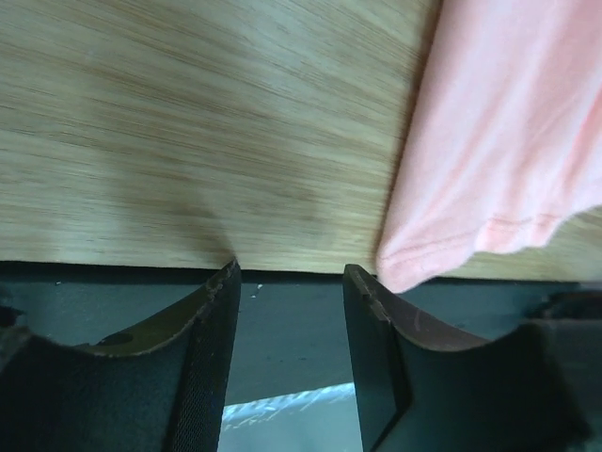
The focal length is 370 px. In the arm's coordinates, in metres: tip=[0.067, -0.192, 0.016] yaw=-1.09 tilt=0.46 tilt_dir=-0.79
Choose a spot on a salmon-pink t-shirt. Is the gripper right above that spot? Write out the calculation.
Salmon-pink t-shirt: pixel (502, 159)
Spot straight below the gripper: (285, 259)
Error right in the image ≈ 0.100 m
Error up in the image ≈ 0.028 m
Image right, in the arm's axes = (cos(yaw), sin(yaw)) = (cos(-1.09), sin(-1.09)) = (0.462, -0.887)
Image up, in the arm's axes = (-sin(yaw), cos(yaw)) = (0.887, 0.462)
Move = error right * image right + error up * image up = 0.100 * (0.462, -0.887) + 0.028 * (0.887, 0.462) = (0.071, -0.076) m
Target = tip + move = (0.067, -0.192) + (0.071, -0.076) = (0.138, -0.268) m
Length of the move = sqrt(0.071^2 + (-0.076)^2) = 0.104 m
Lined up (within 0.02 m)? 0.104 >= 0.02, so no
